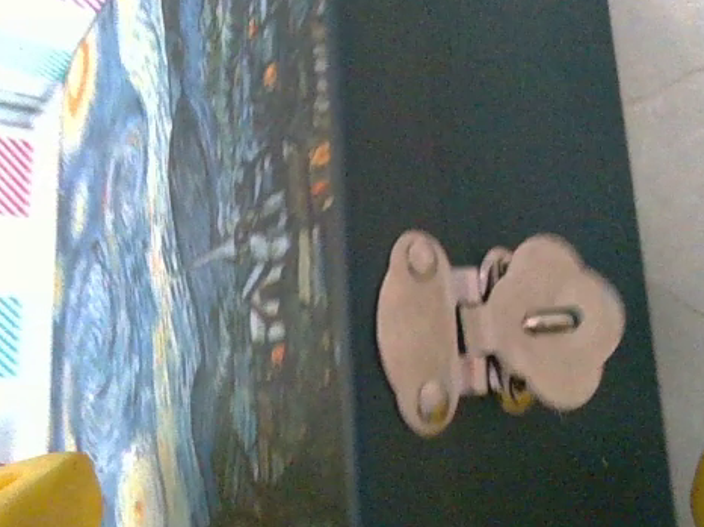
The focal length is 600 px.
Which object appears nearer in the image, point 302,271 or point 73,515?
point 302,271

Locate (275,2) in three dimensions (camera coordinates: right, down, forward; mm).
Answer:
(-10, -35, 79)

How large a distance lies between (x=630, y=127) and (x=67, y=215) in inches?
5.35

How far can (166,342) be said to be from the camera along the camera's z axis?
0.100 m

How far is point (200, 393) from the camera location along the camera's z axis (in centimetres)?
8.9

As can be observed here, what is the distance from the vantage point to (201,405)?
0.088 meters

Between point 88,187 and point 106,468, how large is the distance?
6.5 centimetres

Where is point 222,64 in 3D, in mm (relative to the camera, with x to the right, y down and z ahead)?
(-19, -30, 90)

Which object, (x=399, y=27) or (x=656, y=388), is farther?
(x=656, y=388)

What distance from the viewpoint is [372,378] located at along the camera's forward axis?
0.213 ft

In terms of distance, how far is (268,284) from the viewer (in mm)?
76

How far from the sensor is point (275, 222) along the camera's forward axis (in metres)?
0.075

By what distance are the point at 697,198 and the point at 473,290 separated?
0.181 ft

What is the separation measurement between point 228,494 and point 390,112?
0.178ft

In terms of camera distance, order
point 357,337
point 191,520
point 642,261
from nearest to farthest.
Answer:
point 357,337
point 191,520
point 642,261

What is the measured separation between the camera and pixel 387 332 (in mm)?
67

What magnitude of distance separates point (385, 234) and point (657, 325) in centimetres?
6.6

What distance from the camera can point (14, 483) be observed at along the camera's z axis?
0.082 metres

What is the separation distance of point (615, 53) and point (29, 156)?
70.2 centimetres

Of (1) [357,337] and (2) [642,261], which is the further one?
(2) [642,261]

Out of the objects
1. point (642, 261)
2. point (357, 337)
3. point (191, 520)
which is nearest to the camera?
point (357, 337)

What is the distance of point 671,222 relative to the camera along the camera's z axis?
0.106 meters

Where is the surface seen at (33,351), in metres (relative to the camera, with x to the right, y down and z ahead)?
(-0.286, 0.079, 0.547)
